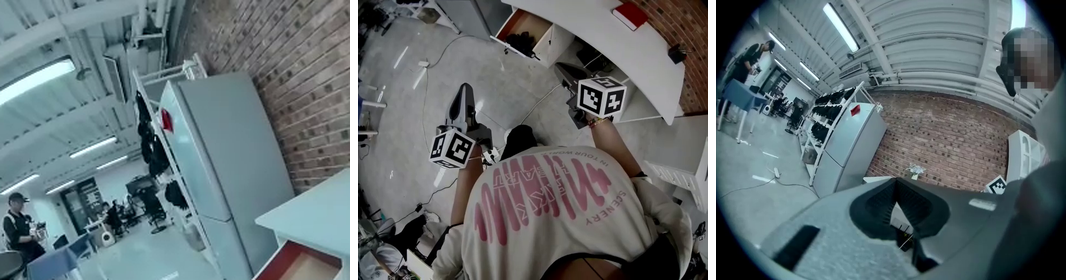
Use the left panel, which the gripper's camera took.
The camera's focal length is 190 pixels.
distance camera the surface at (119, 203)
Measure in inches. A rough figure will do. It's roughly 183 inches from the lens.
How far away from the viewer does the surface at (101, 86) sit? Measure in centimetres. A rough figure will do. Depth: 326 centimetres.
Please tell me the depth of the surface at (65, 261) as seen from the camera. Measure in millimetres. I'd say 1690 millimetres.
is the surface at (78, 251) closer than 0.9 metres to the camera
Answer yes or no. No.
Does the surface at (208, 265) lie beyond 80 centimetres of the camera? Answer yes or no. Yes.
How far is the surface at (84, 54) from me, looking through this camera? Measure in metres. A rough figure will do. Its depth is about 2.42 metres.
